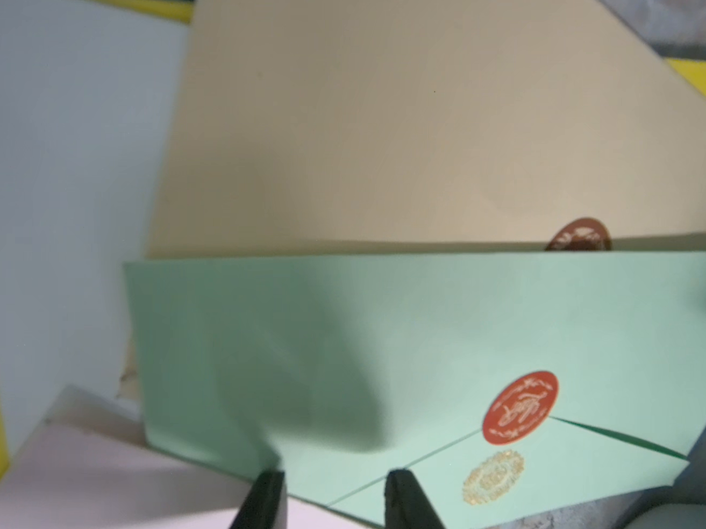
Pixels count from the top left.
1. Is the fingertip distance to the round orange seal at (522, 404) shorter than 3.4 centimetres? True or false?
False
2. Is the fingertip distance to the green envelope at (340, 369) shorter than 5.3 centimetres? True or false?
True
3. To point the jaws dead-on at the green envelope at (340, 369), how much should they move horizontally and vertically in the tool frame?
Right 0.1 centimetres, up 2.2 centimetres
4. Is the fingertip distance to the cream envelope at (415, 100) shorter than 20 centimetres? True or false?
True
